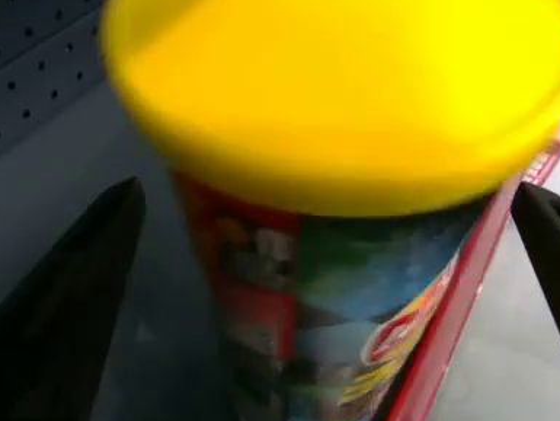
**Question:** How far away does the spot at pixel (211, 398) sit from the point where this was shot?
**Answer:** 23.7 centimetres, roughly.

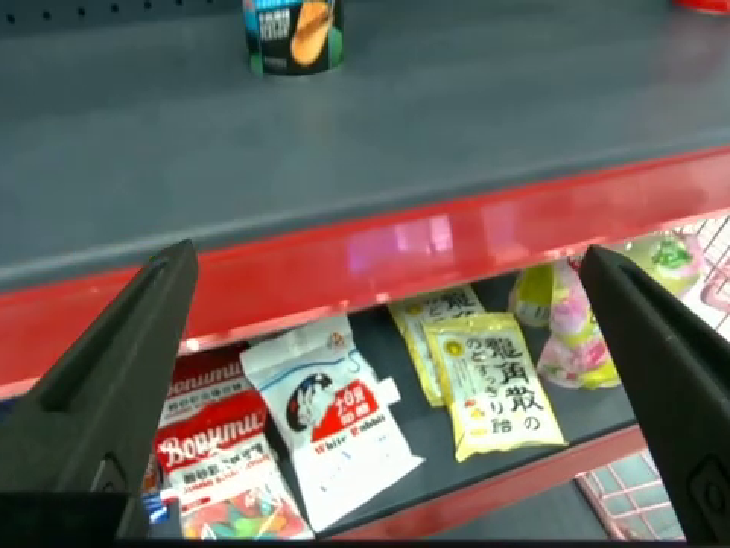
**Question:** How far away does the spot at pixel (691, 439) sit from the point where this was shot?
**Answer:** 8.9 centimetres, roughly.

